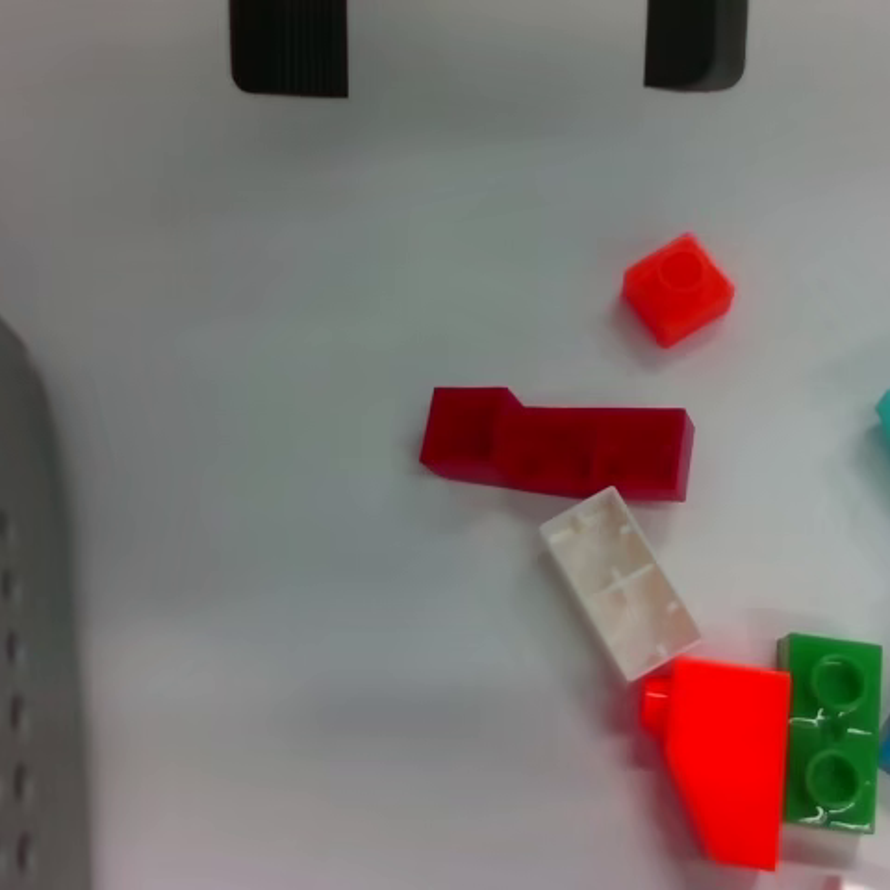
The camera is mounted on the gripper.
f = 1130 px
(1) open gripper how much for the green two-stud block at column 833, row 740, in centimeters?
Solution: Just about 1.4 centimeters.
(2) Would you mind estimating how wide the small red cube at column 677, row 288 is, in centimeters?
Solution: About 1.7 centimeters.
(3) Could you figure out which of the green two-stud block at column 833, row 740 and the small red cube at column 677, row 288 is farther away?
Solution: the small red cube
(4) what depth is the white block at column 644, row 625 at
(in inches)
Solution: Around 7.7 inches.
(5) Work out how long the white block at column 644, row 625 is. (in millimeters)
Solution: That's around 31 millimeters.
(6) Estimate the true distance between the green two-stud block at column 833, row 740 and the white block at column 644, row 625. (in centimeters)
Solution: Straight line: 3.5 centimeters.
